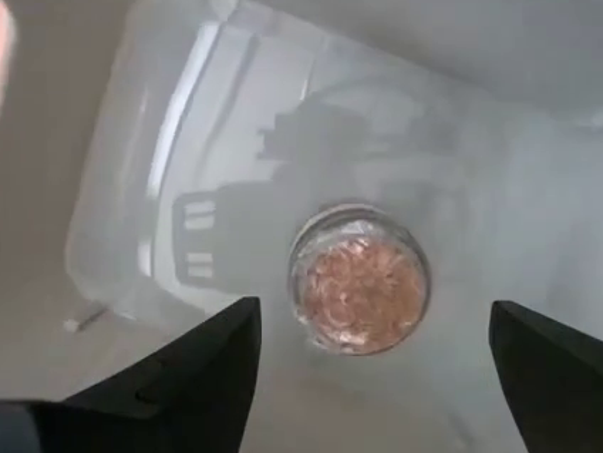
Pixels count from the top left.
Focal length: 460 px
shallower of the surface at column 253, row 154 and the surface at column 87, row 356	surface at column 87, row 356
camera proximity the surface at column 595, row 54 vs the surface at column 228, row 410	surface at column 228, row 410
the surface at column 499, row 342 camera range (cm)	9.8
nearer item, the surface at column 179, row 71 vs the surface at column 590, row 84	surface at column 590, row 84
